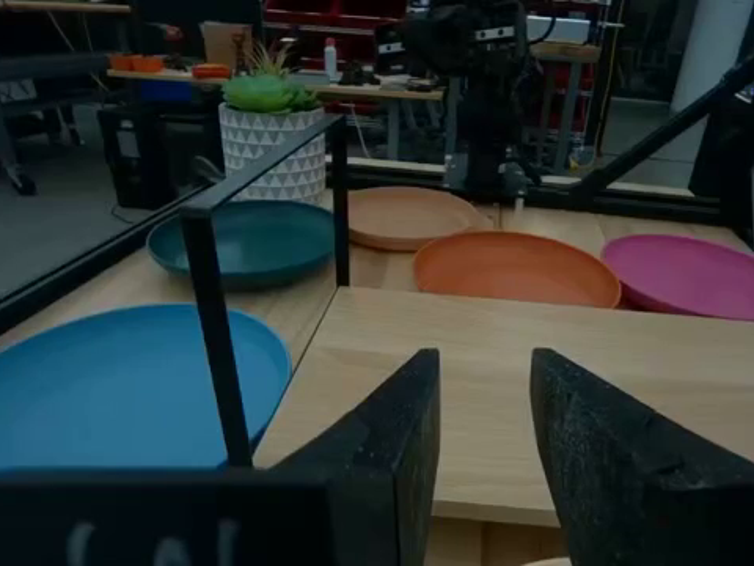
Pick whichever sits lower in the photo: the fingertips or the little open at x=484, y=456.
The little open at x=484, y=456.
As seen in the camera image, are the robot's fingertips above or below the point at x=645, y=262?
Below.
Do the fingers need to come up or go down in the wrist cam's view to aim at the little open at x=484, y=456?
Down.
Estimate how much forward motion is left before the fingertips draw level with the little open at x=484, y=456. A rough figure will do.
About 127 mm.
